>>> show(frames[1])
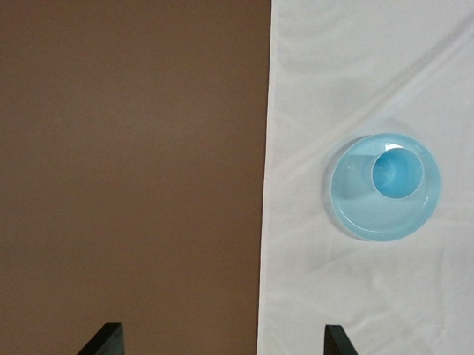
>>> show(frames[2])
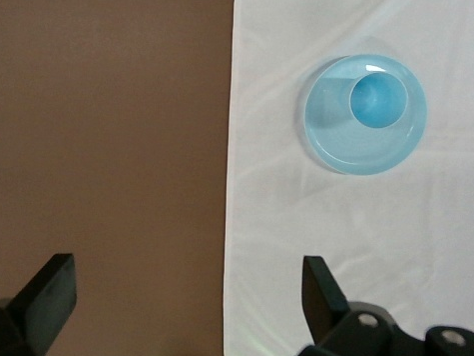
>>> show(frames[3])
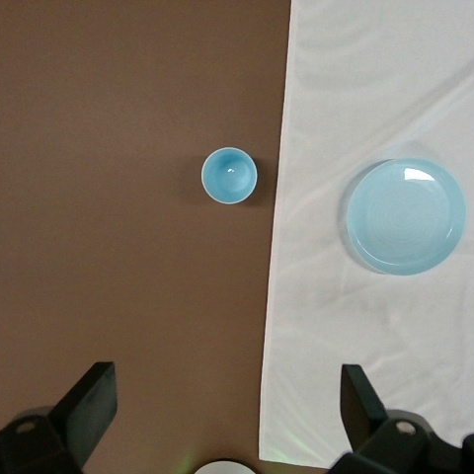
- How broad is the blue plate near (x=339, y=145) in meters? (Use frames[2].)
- Approx. 0.190 m.
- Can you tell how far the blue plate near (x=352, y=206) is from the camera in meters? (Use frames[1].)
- Approx. 0.598 m.
